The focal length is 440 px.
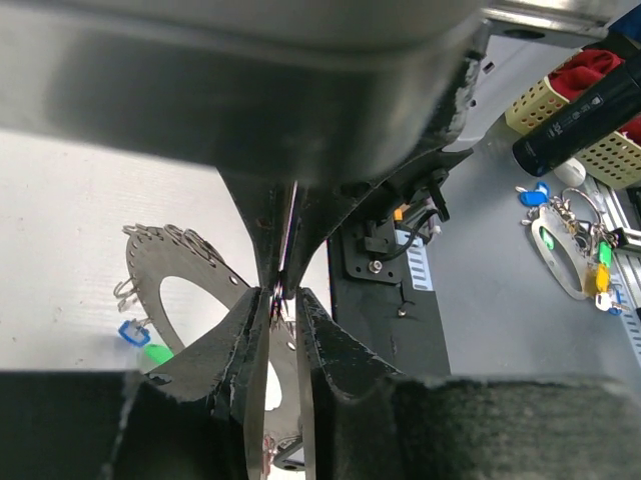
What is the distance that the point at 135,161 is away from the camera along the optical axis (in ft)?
1.304

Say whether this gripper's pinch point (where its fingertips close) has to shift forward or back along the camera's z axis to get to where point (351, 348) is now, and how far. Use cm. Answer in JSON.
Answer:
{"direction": "back", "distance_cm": 5.7}

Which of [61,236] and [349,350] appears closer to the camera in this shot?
[349,350]

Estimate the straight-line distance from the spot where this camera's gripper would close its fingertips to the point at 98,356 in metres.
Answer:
0.234

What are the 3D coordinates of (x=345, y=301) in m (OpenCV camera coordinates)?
(0.023, 0.061, 0.435)

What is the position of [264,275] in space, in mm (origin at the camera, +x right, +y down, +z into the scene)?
(-20, 13, 154)

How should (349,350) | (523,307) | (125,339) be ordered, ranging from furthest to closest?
(523,307)
(125,339)
(349,350)

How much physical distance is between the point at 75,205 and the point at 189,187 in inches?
4.05

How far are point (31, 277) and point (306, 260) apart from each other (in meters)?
0.275

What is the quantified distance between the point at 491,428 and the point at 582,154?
83.3 centimetres

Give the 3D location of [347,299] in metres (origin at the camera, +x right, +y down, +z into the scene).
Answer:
(0.025, 0.059, 0.437)

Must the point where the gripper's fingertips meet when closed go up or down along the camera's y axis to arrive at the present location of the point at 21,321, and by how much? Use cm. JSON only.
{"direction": "down", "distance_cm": 4.0}

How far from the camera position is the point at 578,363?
0.551 metres

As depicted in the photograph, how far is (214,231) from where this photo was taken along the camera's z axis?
403 millimetres

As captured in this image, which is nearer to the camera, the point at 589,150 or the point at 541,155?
the point at 541,155

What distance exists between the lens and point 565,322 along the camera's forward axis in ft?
1.892

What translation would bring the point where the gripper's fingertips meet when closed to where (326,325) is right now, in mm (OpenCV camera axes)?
(15, 1, -43)

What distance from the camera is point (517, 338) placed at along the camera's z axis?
20.56 inches

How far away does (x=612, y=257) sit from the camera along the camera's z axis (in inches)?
27.20

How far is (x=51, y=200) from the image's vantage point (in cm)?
34.5

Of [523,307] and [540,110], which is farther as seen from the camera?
[540,110]

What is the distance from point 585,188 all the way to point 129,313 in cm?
74.0

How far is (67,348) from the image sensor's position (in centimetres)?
30.4

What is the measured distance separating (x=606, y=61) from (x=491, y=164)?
0.332 m

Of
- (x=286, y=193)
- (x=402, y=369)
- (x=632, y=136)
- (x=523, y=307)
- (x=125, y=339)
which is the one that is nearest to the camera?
(x=286, y=193)

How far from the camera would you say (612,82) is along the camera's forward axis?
590 mm

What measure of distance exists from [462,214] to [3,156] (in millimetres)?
508
